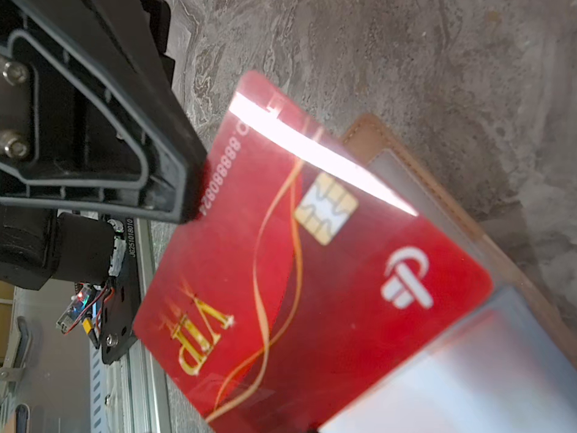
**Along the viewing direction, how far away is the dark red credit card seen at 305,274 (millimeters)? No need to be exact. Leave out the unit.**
87

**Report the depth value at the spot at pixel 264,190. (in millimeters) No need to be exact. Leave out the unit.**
86

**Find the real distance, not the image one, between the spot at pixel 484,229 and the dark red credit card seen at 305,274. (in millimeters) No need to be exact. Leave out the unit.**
101

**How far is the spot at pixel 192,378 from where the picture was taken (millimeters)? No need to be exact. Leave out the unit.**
103

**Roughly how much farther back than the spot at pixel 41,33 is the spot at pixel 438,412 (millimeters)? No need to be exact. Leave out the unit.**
45

